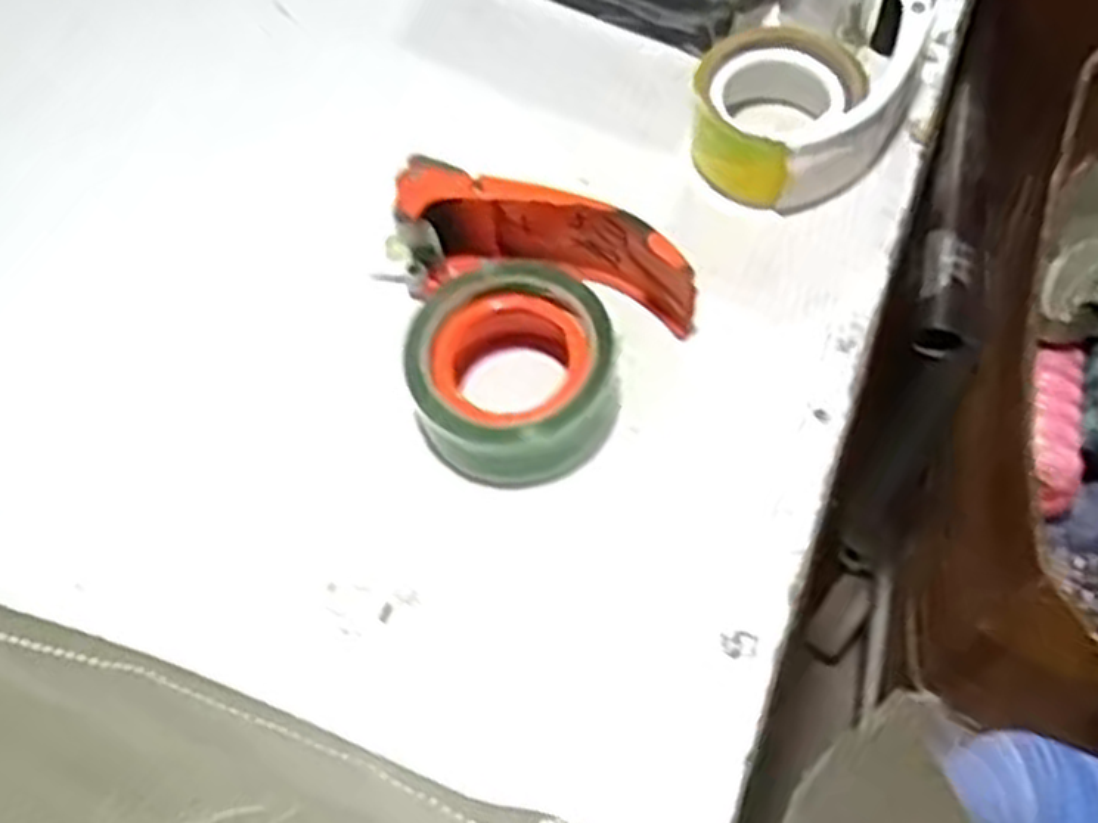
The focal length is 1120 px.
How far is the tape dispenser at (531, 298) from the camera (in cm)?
54.7
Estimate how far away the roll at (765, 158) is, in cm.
60.4
